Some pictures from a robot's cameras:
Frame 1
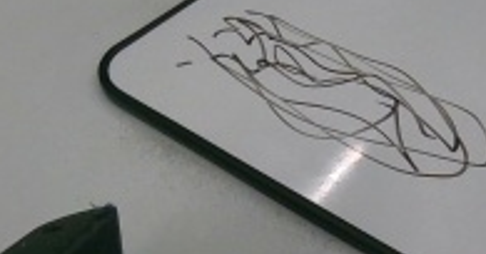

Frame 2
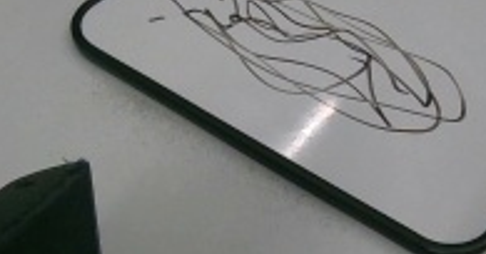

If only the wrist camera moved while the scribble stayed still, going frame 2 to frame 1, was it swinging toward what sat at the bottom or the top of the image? the top
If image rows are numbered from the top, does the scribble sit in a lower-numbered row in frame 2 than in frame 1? yes
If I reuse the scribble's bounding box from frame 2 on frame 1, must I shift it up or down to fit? down
